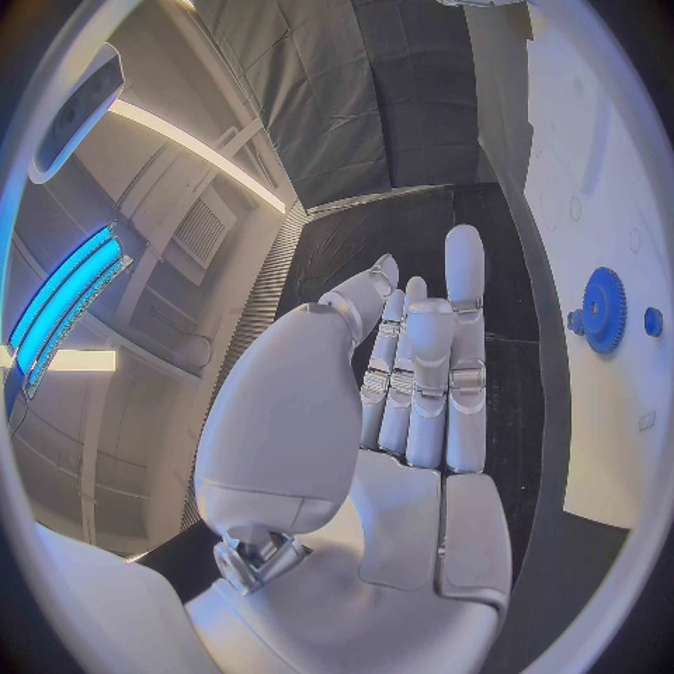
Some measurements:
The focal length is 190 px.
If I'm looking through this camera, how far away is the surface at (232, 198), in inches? About 63.6in.
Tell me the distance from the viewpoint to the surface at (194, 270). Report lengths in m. About 1.409m.
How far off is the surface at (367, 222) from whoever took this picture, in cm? About 104.0cm.
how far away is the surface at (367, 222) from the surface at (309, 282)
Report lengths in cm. About 44.7cm.
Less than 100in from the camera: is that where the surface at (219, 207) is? Yes.
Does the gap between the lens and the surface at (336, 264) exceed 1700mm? No.
